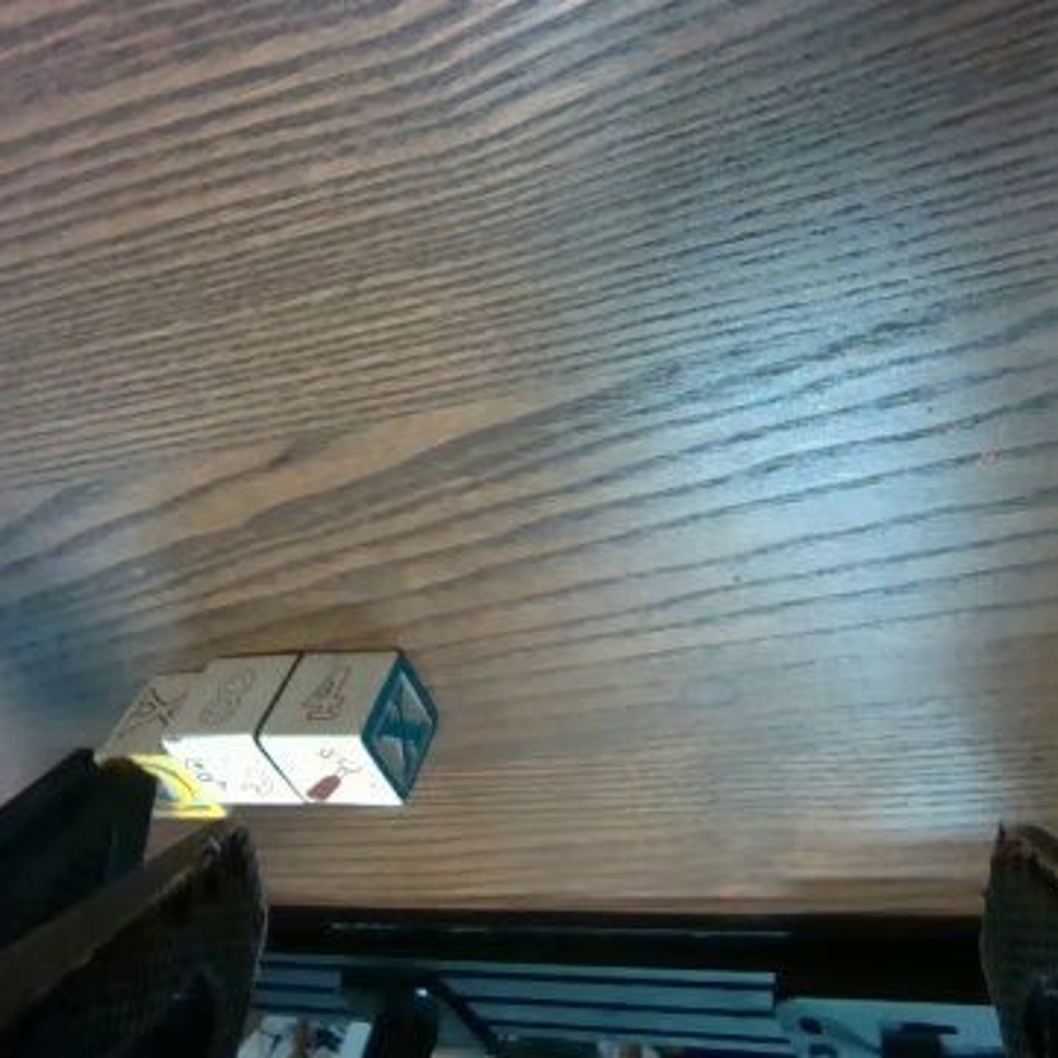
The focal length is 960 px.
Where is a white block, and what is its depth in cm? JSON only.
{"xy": [236, 689], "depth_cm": 26.0}
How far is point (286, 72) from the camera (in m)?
0.158
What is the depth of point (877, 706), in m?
0.232
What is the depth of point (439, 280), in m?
0.179
